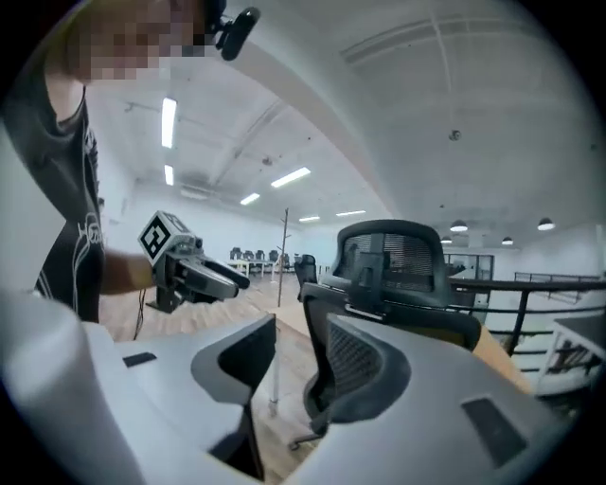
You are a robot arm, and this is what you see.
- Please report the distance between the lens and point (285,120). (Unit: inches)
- About 87.8 in
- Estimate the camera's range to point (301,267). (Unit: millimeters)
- About 2173 mm
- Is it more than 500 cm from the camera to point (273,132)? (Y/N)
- N
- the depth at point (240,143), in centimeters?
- About 267.7 cm
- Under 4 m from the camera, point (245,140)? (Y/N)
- Y
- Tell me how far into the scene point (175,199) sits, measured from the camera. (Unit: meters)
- About 3.960 m
